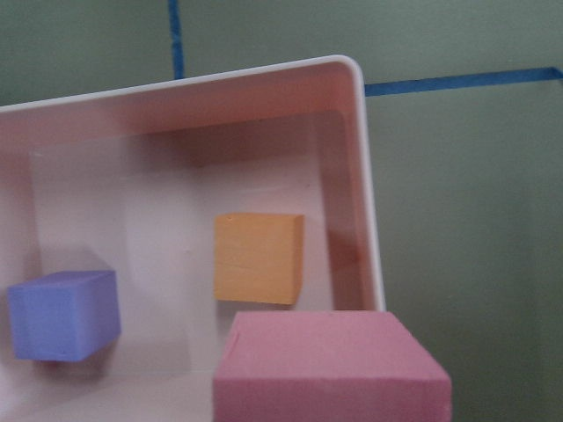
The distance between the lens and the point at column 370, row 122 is 342 millimetres.
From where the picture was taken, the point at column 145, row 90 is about 263 millimetres away.
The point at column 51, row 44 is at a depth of 386 millimetres.
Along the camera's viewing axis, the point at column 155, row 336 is 381 millimetres out.
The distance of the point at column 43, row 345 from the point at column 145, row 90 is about 228 millimetres.
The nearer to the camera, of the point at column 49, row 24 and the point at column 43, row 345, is the point at column 43, row 345.
